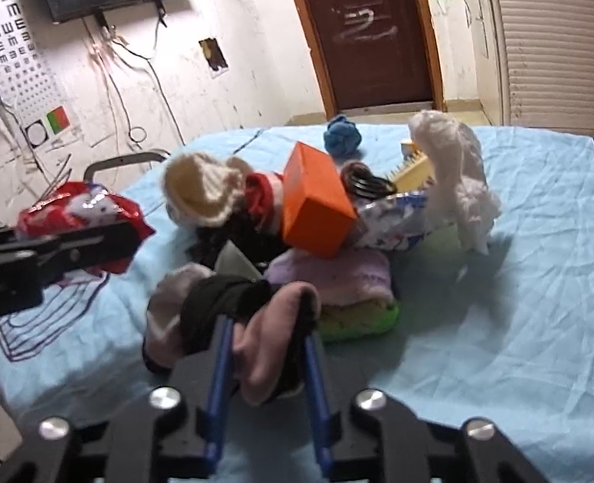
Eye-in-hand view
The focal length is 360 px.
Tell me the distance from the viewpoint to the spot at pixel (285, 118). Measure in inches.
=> 104.9
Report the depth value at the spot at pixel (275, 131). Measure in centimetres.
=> 41.7
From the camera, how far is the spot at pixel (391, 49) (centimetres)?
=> 228.6
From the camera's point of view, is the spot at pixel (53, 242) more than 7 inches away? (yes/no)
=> no
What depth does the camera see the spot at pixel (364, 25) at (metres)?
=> 2.226
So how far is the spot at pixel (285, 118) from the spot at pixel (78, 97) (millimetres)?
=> 1862
